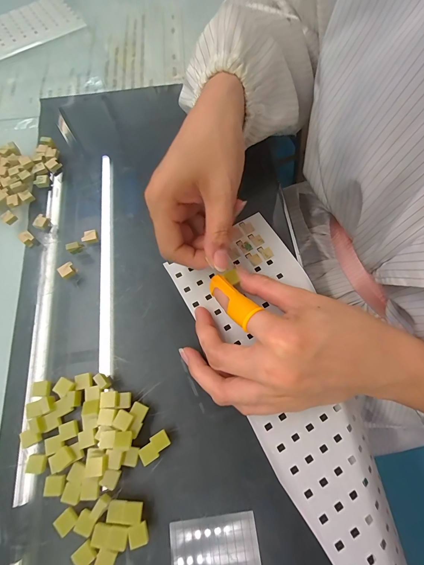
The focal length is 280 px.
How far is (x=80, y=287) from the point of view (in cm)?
95.9

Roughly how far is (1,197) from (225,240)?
0.730 feet

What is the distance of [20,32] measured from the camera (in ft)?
1.16

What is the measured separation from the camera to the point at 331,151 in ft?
0.74

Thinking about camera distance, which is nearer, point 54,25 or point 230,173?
point 230,173

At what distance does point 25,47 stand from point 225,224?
38.7 centimetres

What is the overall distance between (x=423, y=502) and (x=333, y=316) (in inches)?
63.17

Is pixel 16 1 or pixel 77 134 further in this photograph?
pixel 77 134

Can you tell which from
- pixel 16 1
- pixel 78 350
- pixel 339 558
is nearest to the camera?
pixel 339 558

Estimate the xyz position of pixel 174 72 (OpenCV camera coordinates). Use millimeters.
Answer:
(-46, -254, 336)

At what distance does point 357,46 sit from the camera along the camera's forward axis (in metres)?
0.19

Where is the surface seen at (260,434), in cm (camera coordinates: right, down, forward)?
(3.3, 10.3, 18.9)

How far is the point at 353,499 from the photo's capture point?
0.17 m

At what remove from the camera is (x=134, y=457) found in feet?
0.60

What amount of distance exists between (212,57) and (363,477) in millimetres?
309

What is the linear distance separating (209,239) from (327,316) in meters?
0.09

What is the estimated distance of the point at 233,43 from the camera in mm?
197

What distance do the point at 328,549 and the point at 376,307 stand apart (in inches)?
9.37

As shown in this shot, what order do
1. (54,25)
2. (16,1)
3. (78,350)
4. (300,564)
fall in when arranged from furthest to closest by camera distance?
1. (78,350)
2. (16,1)
3. (54,25)
4. (300,564)

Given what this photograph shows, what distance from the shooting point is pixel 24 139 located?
12.48 inches

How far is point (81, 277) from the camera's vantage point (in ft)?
3.17

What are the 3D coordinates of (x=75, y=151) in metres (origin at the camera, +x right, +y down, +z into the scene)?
(-0.567, -0.545, 1.162)
